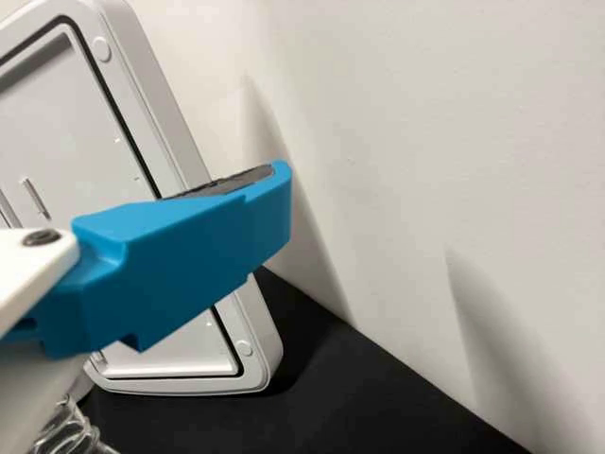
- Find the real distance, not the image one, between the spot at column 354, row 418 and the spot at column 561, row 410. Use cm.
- Just about 14.5 centimetres.
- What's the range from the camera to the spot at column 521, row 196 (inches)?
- The camera is 8.9 inches from the spot at column 521, row 196.
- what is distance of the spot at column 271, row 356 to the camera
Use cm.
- 39.6 centimetres, roughly.
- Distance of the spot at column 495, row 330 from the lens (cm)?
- It's 27.9 centimetres away.
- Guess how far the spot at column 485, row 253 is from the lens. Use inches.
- The depth is 10.3 inches.
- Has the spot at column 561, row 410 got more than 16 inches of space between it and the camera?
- no
